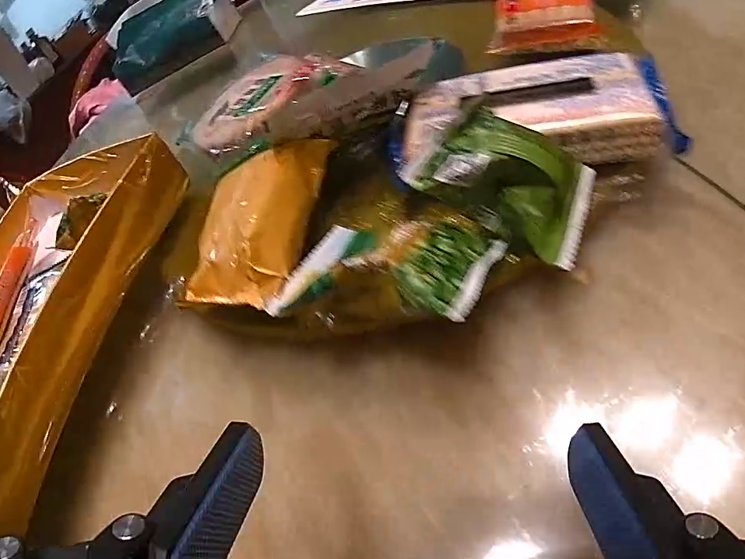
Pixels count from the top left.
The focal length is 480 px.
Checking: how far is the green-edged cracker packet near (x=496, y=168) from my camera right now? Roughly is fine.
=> Around 15 centimetres.
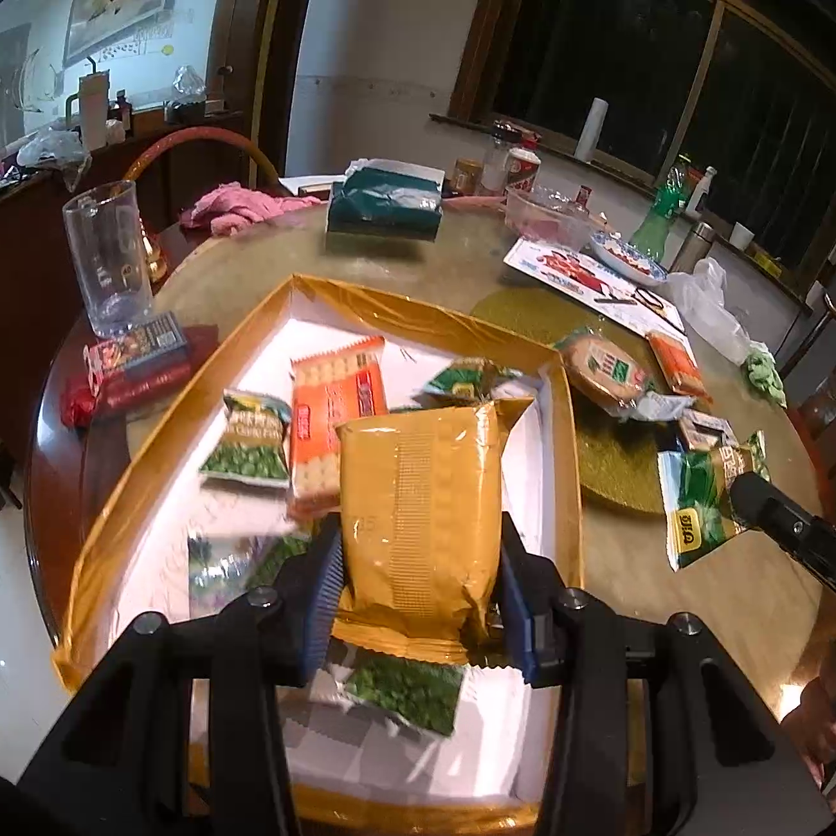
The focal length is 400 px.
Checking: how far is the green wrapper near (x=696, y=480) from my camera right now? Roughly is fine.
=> Around 14 centimetres.
